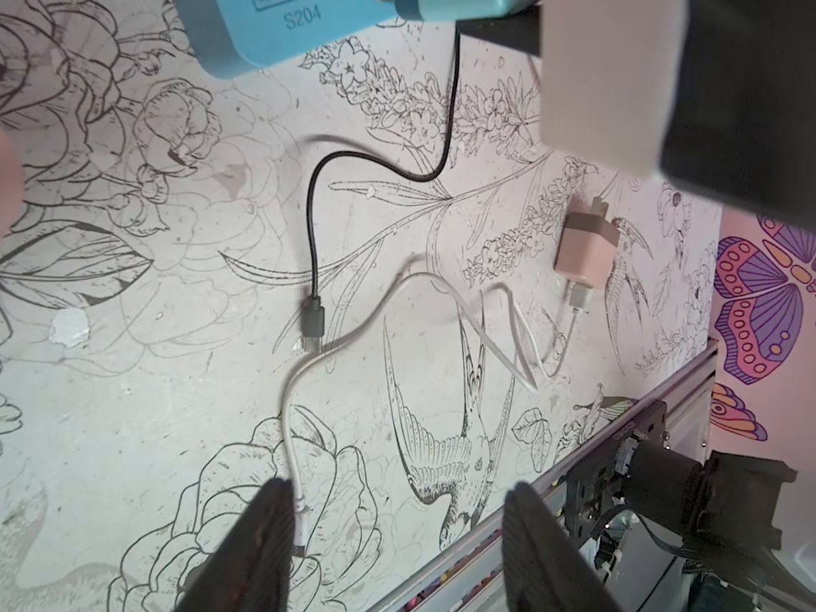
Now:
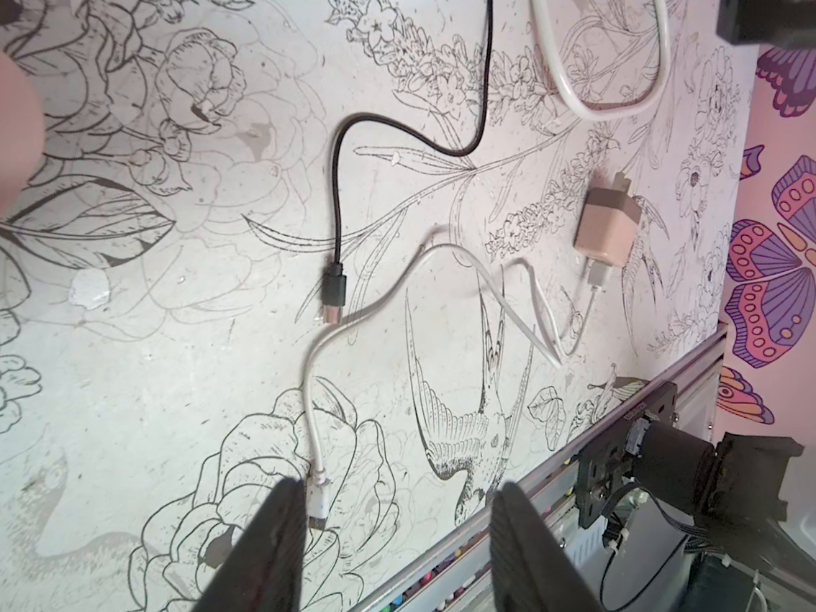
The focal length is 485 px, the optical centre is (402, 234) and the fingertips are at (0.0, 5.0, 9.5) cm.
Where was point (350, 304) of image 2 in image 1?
[328, 333]
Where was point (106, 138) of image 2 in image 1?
[86, 184]
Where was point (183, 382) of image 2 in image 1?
[162, 414]
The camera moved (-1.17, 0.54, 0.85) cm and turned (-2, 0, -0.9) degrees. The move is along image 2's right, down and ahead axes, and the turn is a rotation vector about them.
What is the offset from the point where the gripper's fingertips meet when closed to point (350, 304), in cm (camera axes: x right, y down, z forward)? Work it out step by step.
In image 1: (328, 333)
Lens distortion: small
With the camera's turn undone = (328, 333) rotated by (2, 0, 0.9) degrees = (327, 314)
Parallax in x = 327 − 350 = -23 px
Pixels from centre = 327 − 402 = -75 px
Depth = (focal length × move right − pixels from centre × move ahead) ÷ parallax = (485 × (-1.17) − (-75) × 0.85) ÷ (-23) = (-567.45 − (-63.75)) ÷ (-23) = -503.7 ÷ (-23) = 21.9 cm
Right of the camera ≈ -2.3 cm
Down from the camera ≈ 3.0 cm
From the fingertips = (right, down, depth) − fingertips = (-2.3, 3.0, 21.9) − (0.0, 5.0, 9.5) = (-2.3, -2.0, 12.4) cm
Would the fingertips close on that exact spot? no
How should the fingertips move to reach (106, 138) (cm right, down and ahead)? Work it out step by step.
In image 1: (86, 184)
Lens distortion: small, but non-square pixels can throw off triangulation
Depth by eye ≈ 14.8 cm
Right of the camera ≈ -9.0 cm
Down from the camera ≈ -2.7 cm
From the fingertips = (right, down, depth) − fingertips = (-9.0, -2.7, 14.8) − (0.0, 5.0, 9.5) = (-9.0, -7.7, 5.3) cm
Would the fingertips close on that exact spot? no
